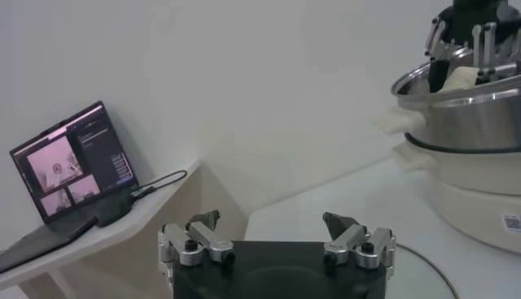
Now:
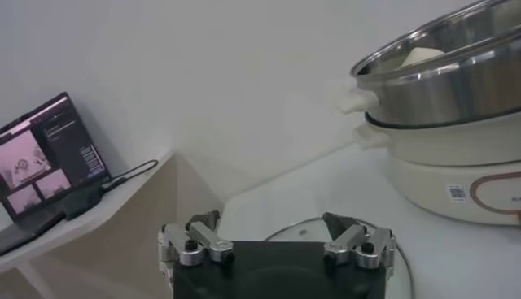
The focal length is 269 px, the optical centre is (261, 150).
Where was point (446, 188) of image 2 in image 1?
[500, 217]
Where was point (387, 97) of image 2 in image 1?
[434, 119]
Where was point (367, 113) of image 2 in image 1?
[408, 133]
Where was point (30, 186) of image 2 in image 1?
[62, 190]
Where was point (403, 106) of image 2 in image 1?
[453, 128]
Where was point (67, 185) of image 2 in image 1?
[97, 191]
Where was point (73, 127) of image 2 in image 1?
[106, 135]
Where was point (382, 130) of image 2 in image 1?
[425, 152]
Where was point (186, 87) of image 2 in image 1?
[216, 99]
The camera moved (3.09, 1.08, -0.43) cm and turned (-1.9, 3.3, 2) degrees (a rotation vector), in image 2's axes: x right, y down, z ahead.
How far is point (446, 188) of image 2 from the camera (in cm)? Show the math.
In image 1: (500, 217)
Lens distortion: small
With the camera's turn undone = (500, 217) rotated by (1.9, -3.3, -2) degrees = (474, 197)
Shift in x = 474 - 446 = 28 px
Pixels from centre = 474 - 261 = 213 px
Depth = (focal length * move right - pixels from centre * move ahead) / shift = (269 * 3.09 - 213 * (-0.43)) / 28 = (831.21 - (-91.59)) / 28 = 922.8 / 28 = 33.0 cm
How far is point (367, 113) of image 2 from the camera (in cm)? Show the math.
In image 1: (408, 133)
Lens distortion: small
With the camera's turn undone = (408, 133) rotated by (1.9, -3.3, -2) degrees = (388, 120)
Shift in x = 388 - 367 = 21 px
Pixels from centre = 388 - 261 = 127 px
Depth = (focal length * move right - pixels from centre * move ahead) / shift = (269 * 3.09 - 127 * (-0.43)) / 21 = (831.21 - (-54.61)) / 21 = 885.82 / 21 = 42.2 cm
